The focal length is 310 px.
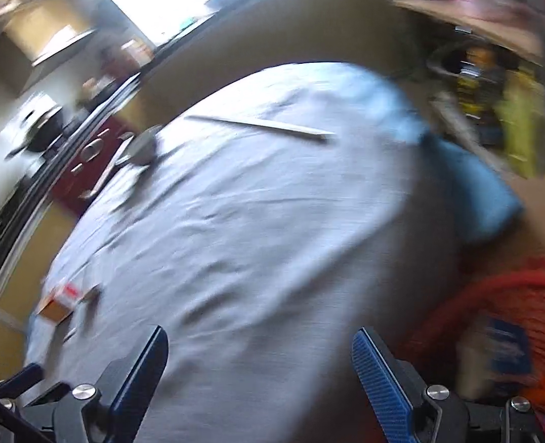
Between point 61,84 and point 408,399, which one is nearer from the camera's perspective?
point 408,399

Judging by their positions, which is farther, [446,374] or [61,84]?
[61,84]

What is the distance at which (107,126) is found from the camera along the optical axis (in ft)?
3.846

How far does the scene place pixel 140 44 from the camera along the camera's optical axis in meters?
1.786

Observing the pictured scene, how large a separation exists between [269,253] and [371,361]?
0.648 ft

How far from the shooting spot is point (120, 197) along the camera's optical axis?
0.676 meters

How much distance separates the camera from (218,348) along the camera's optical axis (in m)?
0.247

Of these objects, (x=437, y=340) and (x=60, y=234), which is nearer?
(x=437, y=340)

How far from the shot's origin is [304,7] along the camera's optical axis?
1224 millimetres

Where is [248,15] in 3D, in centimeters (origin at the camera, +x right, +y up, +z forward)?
(-10.1, 100.6, 127.2)

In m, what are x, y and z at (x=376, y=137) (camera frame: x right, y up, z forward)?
(0.099, 0.080, 0.277)

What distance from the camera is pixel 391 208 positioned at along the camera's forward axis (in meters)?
0.227

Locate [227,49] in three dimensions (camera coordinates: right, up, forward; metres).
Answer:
(-0.216, 0.874, 1.397)

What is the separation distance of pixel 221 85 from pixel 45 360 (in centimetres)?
149.0

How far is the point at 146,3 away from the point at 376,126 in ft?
7.270

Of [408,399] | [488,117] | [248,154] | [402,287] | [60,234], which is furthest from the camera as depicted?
[60,234]

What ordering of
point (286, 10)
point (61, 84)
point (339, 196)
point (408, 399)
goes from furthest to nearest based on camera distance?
point (61, 84) → point (286, 10) → point (339, 196) → point (408, 399)

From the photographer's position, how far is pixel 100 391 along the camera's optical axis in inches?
2.79

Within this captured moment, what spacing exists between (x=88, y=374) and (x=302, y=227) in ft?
1.106

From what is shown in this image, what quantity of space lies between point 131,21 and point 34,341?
207.0cm

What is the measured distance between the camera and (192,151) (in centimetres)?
57.5

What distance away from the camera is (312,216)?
287 mm

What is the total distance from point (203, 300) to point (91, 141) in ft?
3.581
